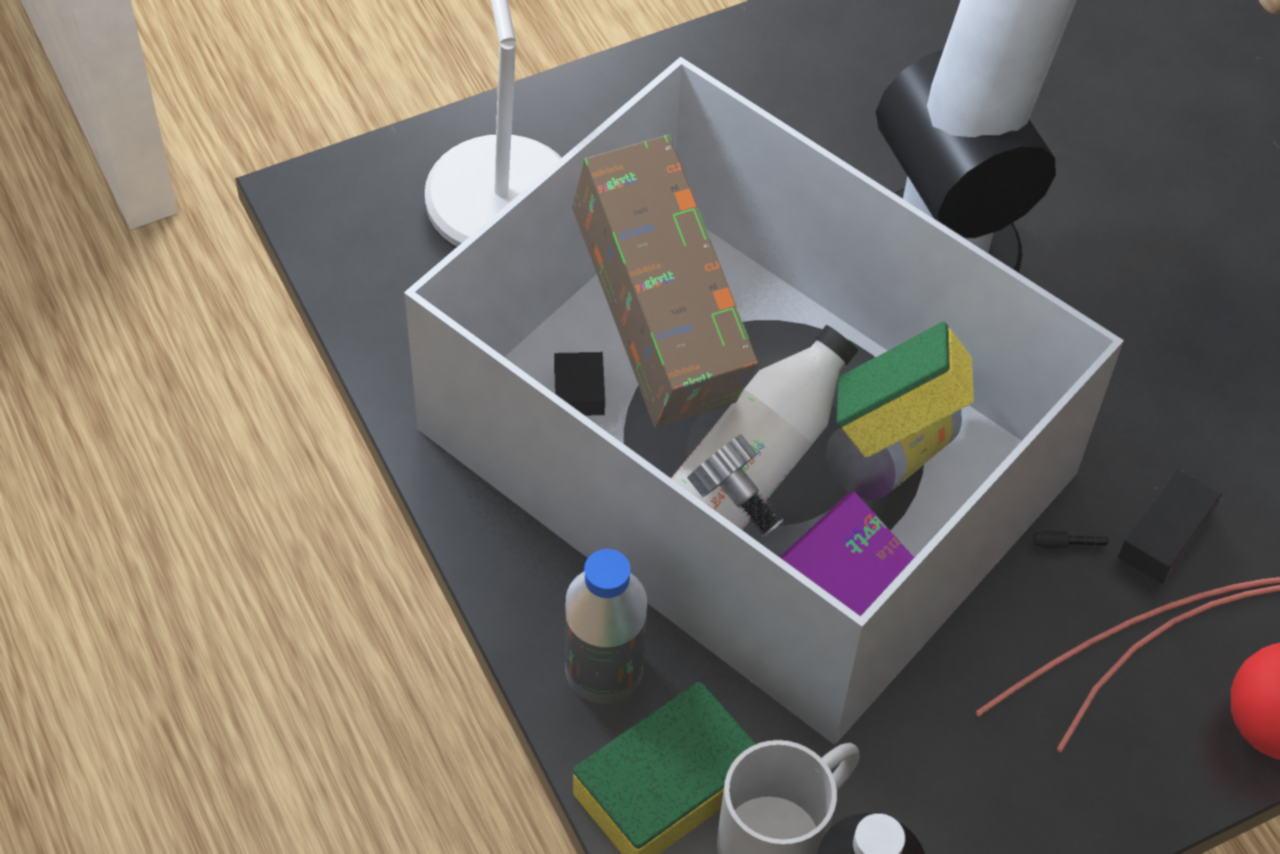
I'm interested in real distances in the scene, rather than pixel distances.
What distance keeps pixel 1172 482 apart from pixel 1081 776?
0.245 meters

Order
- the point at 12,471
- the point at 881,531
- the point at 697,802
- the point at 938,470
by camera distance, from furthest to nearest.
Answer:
1. the point at 12,471
2. the point at 938,470
3. the point at 881,531
4. the point at 697,802

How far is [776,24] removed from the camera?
1.925 meters

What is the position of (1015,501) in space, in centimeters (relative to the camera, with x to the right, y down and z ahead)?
(26.4, 5.2, 155.1)

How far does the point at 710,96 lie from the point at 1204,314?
0.437 meters

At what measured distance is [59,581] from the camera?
2495mm

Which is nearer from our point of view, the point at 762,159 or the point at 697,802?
the point at 697,802

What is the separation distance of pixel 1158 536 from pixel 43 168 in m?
1.724

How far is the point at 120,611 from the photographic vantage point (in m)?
2.476

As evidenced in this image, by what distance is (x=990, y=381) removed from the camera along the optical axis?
5.447ft

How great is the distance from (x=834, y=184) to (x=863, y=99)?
270mm

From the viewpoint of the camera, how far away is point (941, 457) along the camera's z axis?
5.487 ft

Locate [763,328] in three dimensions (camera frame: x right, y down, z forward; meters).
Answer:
(0.096, -0.076, 1.713)

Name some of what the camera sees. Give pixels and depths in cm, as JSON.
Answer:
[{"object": "sponge", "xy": [905, 389], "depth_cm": 149.6}, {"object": "box", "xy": [662, 281], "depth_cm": 148.8}]

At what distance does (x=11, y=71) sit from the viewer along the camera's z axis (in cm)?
292.6

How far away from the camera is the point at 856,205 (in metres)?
1.631

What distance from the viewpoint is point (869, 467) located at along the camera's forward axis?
157.3 cm

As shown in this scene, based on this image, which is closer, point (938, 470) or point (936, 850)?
point (936, 850)
